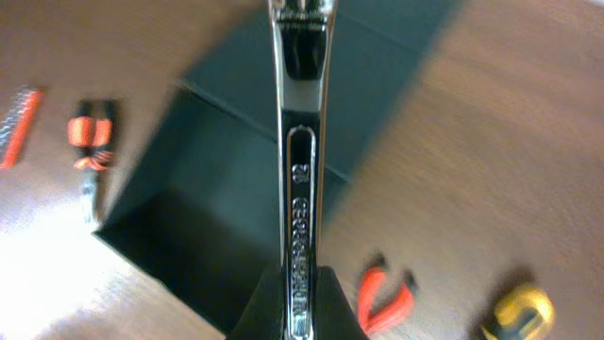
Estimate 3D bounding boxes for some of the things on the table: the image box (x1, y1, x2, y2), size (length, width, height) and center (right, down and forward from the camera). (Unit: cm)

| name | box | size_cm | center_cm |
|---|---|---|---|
| orange and black pliers | [68, 100, 117, 223] | [16.3, 5.7, 1.7] | [-27.7, -1.4, 40.2] |

